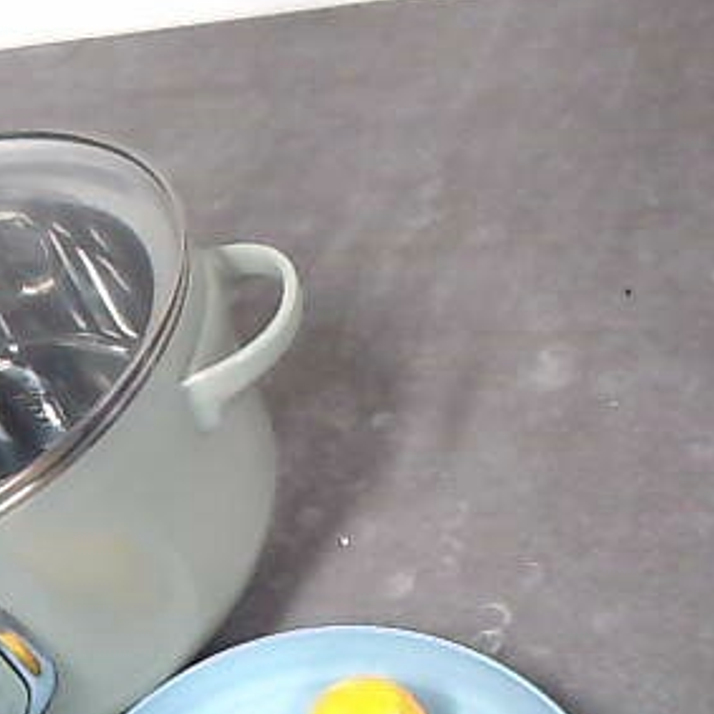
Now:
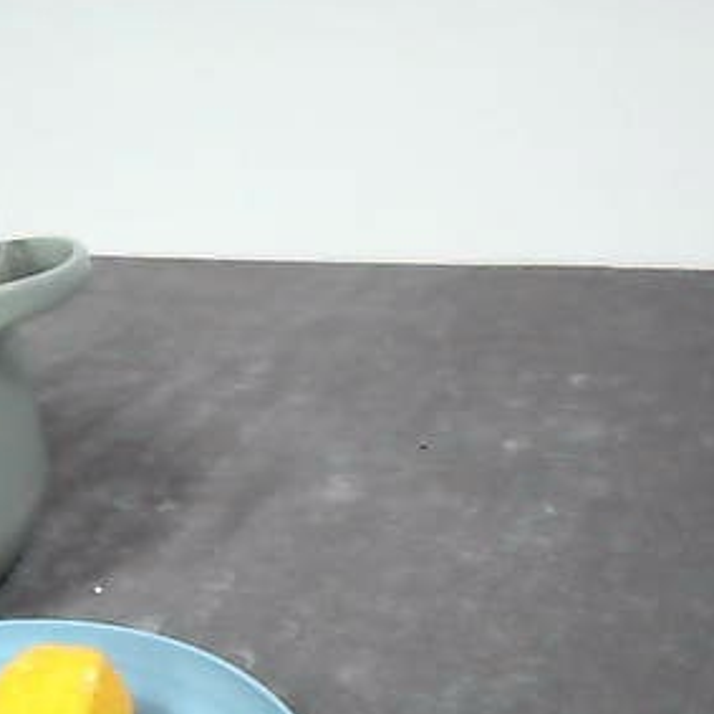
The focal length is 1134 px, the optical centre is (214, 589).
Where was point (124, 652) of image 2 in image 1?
[402, 655]
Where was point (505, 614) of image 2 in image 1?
out of view
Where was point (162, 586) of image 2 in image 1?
[403, 527]
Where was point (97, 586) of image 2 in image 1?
[342, 537]
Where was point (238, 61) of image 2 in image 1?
out of view
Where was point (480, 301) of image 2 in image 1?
[658, 34]
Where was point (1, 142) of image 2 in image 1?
out of view
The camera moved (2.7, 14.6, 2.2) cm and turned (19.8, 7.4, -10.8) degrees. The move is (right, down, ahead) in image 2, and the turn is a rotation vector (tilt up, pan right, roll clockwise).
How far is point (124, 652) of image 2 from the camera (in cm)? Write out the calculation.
Match in image 1: (402, 655)
Lens distortion: small
Without the rotation = (402, 655) rotated by (-19.8, -7.4, 10.8) degrees = (207, 1092)
Disparity in y = 1092 − 652 = 440 px
Pixels from centre = 1092 − 589 = 503 px
Depth = (focal length × move down − pixels from centre × move ahead) / disparity = (1134 × 14.6 − 503 × 2.2) / 440 = (16556.4 − 1106.6) / 440 = 15449.8 / 440 = 35.1 cm
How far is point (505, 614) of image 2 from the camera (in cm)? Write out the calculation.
Match in image 1: out of view, so can't triangulate
Depth ≈ 39.6 cm
